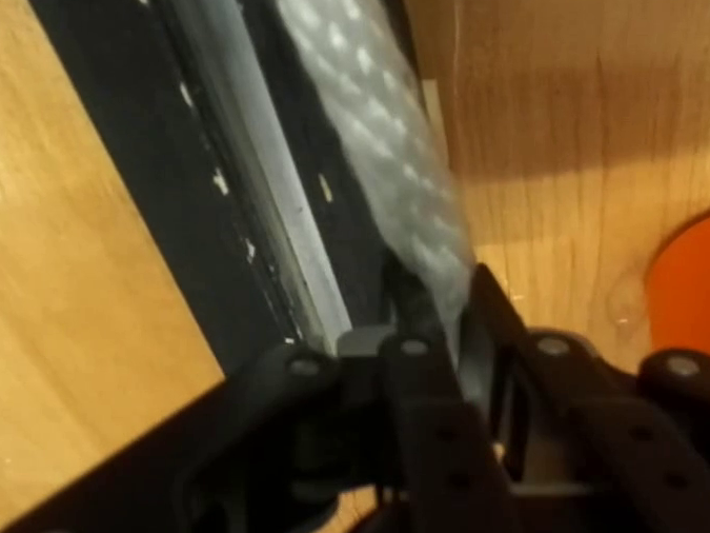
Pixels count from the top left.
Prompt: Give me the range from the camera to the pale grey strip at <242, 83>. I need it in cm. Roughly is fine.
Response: 14 centimeters

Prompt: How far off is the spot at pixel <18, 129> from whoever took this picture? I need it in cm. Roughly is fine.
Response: 23 centimeters

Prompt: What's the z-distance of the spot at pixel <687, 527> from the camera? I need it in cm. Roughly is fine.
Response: 8 centimeters

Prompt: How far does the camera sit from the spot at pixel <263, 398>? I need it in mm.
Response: 112 millimeters

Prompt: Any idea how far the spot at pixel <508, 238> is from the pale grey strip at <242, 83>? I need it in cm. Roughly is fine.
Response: 13 centimeters

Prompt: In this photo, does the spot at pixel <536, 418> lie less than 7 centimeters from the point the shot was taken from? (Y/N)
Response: N

